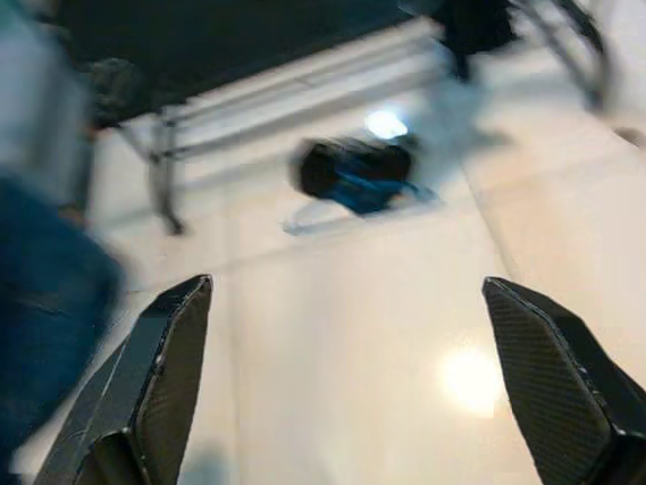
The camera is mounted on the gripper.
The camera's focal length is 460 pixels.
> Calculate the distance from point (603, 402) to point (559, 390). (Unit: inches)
Roughly 0.4 inches
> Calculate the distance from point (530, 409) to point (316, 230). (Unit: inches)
Roughly 37.1 inches
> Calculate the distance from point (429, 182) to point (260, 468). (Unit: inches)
Roughly 26.1 inches
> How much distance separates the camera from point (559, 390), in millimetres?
Roughly 81 millimetres
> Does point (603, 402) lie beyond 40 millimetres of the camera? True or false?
True
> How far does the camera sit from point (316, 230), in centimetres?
Roughly 103.1 centimetres
